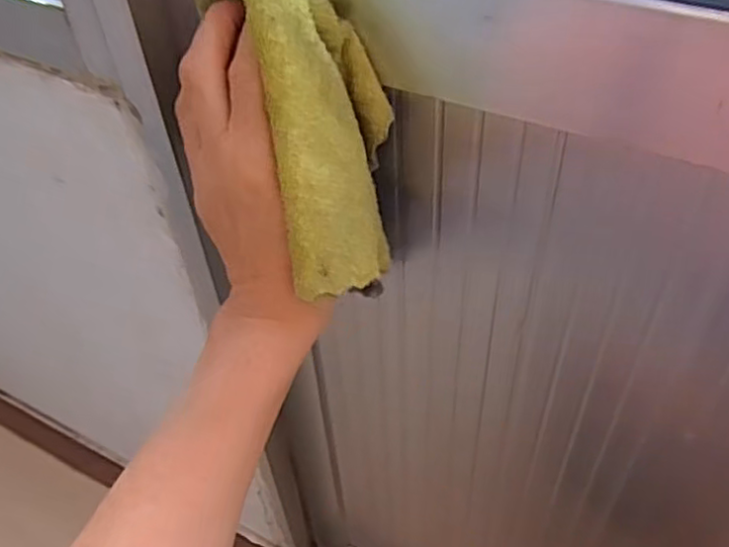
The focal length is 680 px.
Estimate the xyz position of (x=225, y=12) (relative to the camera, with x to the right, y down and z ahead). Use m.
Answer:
(-0.066, -0.124, 0.336)

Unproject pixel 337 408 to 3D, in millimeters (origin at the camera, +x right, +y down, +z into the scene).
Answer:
(-34, 174, 867)

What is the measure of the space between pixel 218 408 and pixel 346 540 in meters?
0.61

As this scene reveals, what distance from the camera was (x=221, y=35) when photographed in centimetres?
33.4

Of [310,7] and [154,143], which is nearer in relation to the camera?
[310,7]

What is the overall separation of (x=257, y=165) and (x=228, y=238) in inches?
1.74

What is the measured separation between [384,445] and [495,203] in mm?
567

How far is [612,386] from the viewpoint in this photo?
668 millimetres

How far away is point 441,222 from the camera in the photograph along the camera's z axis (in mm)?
408

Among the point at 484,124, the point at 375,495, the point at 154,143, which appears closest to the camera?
the point at 484,124

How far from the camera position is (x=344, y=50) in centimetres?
34.4

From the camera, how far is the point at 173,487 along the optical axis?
0.31 meters

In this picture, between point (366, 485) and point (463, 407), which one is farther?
point (366, 485)

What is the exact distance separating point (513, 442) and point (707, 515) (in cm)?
22.2

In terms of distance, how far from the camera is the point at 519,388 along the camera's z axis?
745mm

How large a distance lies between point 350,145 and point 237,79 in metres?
0.06

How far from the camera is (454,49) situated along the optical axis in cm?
69.3

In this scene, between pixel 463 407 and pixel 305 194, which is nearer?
pixel 305 194

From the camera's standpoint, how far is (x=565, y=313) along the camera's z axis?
0.62 metres

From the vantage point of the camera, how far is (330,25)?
33.2 centimetres

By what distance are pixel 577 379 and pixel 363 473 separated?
33.7cm

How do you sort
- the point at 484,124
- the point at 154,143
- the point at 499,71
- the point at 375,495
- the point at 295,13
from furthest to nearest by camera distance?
1. the point at 375,495
2. the point at 499,71
3. the point at 154,143
4. the point at 484,124
5. the point at 295,13

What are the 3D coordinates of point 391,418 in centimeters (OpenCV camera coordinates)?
(3.4, 18.7, 86.0)
